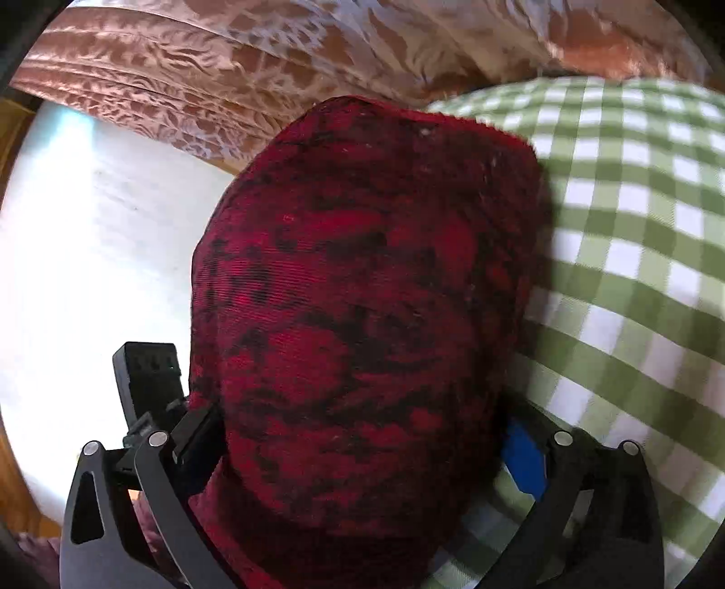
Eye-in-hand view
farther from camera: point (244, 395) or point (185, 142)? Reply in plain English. Point (185, 142), I'd say.
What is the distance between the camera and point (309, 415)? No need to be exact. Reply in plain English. It's about 80 millimetres away.
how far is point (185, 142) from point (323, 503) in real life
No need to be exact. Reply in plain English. Estimated: 842 millimetres.
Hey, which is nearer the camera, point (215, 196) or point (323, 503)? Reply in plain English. Point (323, 503) sits closer.
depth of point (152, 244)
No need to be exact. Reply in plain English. It's 1325 millimetres away.
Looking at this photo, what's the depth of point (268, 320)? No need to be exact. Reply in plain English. Point (268, 320) sits about 83 millimetres away.
